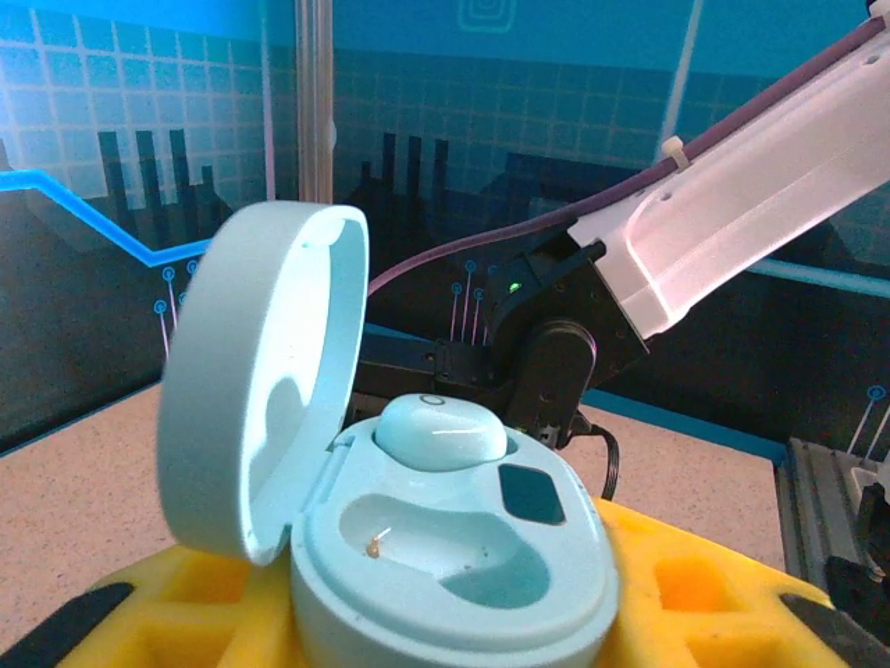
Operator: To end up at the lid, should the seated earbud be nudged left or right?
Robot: Left
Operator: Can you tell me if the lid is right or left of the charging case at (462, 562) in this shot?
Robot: Left
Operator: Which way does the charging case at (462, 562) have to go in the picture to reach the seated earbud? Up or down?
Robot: Up
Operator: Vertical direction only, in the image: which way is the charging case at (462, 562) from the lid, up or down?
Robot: Down
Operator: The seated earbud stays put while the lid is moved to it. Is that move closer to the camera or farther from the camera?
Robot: Farther
